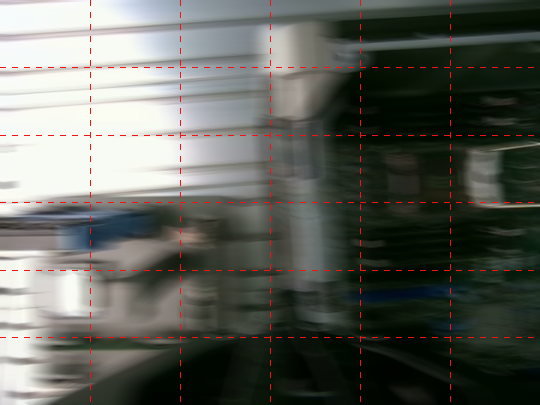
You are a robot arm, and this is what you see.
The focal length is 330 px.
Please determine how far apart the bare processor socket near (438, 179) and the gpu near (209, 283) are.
25.9 centimeters.

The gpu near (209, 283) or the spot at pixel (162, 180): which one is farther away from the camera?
The spot at pixel (162, 180).

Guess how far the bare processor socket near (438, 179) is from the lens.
35.1 centimeters.

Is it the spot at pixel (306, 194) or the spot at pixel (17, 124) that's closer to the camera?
The spot at pixel (306, 194).

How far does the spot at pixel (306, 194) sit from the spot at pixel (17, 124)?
35.4 centimeters.

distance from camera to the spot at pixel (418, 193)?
35.1 centimeters.

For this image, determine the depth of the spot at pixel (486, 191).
34.3 centimeters.

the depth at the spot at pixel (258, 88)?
36.7 centimeters.

